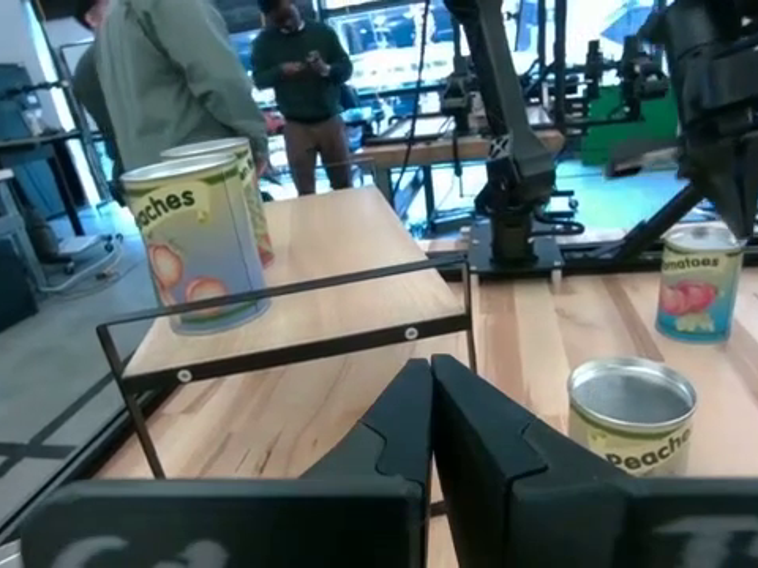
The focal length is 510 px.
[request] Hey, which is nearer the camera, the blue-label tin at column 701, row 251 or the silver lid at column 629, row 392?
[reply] the silver lid
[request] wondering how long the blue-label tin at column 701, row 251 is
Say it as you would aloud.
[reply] eleven centimetres
